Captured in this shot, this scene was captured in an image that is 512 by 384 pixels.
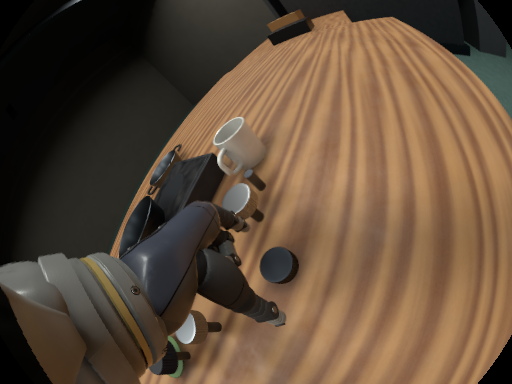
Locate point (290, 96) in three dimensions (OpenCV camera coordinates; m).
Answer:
(0.102, -0.282, 0.463)

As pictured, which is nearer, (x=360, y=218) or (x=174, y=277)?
(x=174, y=277)

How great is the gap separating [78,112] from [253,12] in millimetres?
6044

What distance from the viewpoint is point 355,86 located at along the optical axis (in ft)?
1.080

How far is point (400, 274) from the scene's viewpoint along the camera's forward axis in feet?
0.439

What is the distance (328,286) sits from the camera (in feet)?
0.582

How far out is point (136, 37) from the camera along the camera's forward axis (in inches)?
145.44

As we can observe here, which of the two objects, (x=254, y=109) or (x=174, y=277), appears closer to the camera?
(x=174, y=277)

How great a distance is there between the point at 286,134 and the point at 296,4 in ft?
9.579

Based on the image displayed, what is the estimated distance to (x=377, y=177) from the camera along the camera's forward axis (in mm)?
208

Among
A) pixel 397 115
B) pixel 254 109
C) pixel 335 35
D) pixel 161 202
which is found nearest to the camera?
pixel 397 115

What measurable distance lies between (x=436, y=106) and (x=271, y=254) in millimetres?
404

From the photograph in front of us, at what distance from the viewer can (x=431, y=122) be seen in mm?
177

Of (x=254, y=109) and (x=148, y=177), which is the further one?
(x=148, y=177)

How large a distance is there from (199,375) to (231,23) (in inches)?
226.46

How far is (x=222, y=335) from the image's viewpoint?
207mm

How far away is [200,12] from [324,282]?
603.3cm

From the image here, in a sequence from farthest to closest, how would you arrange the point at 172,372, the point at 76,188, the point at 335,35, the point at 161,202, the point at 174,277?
1. the point at 76,188
2. the point at 335,35
3. the point at 161,202
4. the point at 172,372
5. the point at 174,277

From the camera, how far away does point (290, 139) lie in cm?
35.8

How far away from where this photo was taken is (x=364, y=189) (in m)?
0.213

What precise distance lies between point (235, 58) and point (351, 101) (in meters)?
5.597

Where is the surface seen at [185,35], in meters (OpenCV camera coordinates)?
(-2.224, -4.937, 3.695)

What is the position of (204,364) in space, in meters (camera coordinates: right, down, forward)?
(-0.086, 0.289, 0.185)
